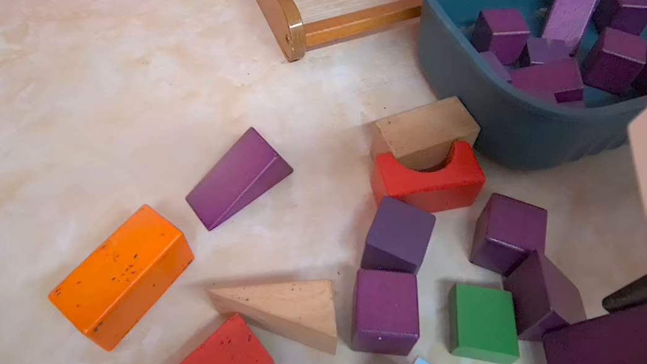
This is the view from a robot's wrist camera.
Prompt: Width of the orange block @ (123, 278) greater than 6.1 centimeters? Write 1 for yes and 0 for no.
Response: 0

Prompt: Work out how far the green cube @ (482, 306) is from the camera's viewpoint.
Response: Close to 208 millimeters.

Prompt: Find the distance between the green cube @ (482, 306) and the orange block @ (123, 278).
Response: Best guess: 176 millimeters.

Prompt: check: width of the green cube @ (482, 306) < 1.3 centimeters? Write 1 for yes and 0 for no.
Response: 0

